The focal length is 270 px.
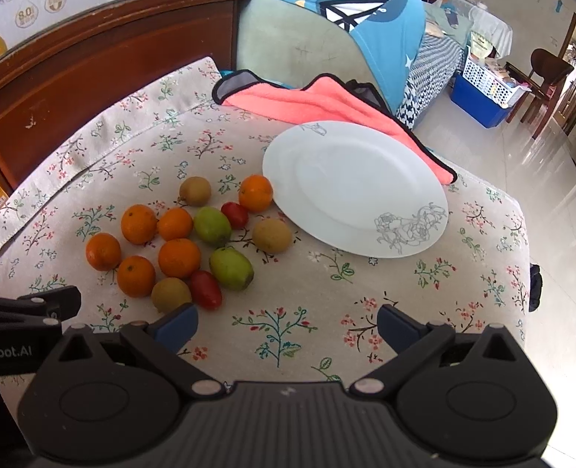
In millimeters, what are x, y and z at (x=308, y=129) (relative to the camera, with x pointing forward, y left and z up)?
(319, -25, 127)

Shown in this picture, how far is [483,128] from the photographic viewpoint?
127.6 centimetres

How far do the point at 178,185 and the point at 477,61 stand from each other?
176.2 cm

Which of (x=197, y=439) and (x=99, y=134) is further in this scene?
(x=99, y=134)

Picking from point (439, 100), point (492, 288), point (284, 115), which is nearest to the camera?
point (492, 288)

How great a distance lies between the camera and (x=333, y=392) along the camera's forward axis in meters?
0.054

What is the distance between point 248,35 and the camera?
0.412 metres

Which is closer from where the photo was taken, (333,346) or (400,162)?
(333,346)

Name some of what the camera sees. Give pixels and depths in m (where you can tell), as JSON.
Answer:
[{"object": "coral towel", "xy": [328, 103], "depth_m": 0.337}, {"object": "empty white plate", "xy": [356, 186], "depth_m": 0.281}, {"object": "tiled floor", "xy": [532, 159]}, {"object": "kiwi", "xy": [170, 294], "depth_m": 0.173}, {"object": "cushioned chair", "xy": [291, 40], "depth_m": 0.381}]

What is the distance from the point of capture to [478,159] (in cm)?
103.4

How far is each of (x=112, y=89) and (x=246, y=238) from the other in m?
0.286

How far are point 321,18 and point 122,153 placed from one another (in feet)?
1.132

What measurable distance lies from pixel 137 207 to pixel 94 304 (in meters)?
0.089

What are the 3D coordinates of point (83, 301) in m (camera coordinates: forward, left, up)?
(0.177, 0.168, -0.054)

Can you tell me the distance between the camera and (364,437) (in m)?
0.039

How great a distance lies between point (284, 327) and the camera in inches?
7.46

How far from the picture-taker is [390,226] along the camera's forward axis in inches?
9.92

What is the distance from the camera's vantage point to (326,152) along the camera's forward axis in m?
0.307
